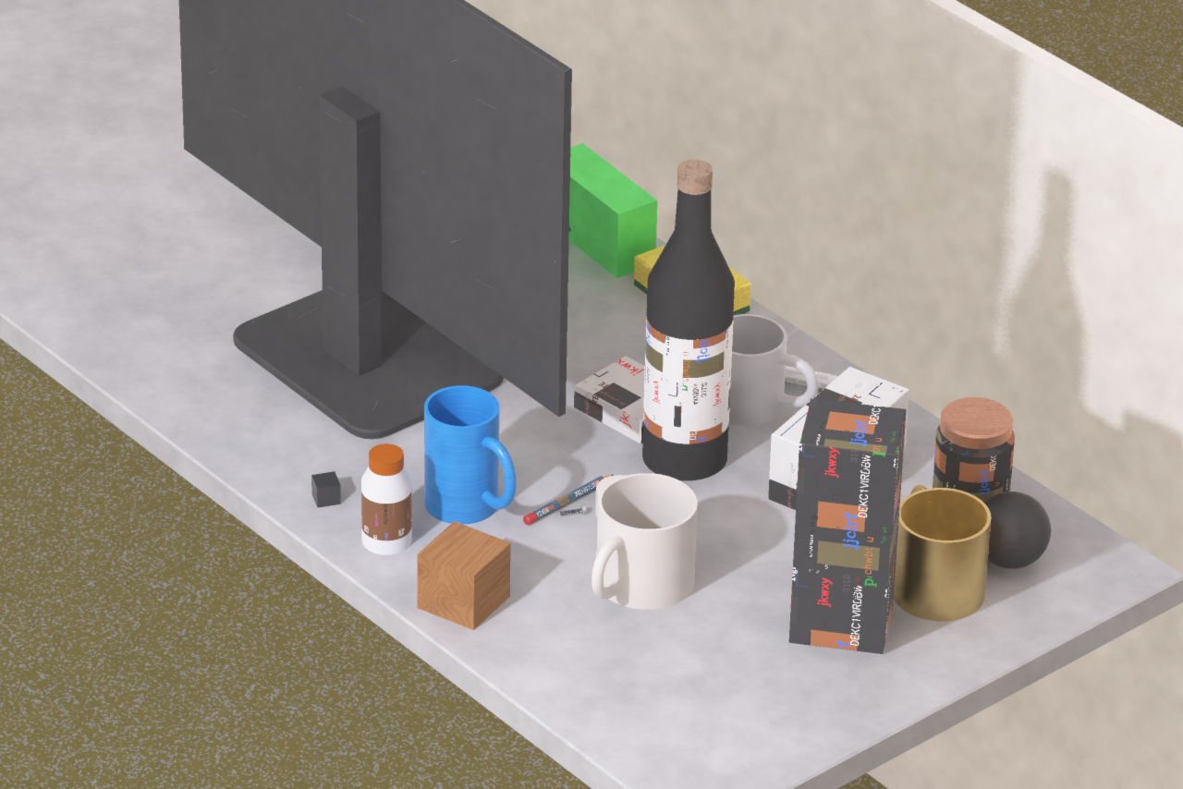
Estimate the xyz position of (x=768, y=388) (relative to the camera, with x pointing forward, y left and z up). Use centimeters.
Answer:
(428.0, -15.9, 0.5)

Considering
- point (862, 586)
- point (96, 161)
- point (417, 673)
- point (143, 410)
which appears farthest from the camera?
point (417, 673)

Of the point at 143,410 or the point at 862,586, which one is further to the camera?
the point at 143,410

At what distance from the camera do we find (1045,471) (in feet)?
15.726

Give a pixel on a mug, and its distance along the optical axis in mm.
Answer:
(762, 371), 4266 mm

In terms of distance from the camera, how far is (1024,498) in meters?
4.098

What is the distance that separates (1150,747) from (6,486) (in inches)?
60.01

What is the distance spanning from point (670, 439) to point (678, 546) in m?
0.185

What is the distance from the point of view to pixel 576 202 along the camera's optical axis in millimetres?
4513

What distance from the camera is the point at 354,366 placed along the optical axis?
4.334m

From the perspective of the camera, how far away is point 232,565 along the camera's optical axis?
5526 millimetres

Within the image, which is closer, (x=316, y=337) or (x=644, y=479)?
(x=644, y=479)

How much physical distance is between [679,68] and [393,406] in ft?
2.828

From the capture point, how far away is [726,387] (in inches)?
165.07

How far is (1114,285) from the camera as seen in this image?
4.606 meters

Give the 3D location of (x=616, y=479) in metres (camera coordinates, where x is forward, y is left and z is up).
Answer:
(4.080, -0.022, -0.073)

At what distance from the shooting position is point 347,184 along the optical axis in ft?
13.883

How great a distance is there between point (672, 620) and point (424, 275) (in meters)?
0.410
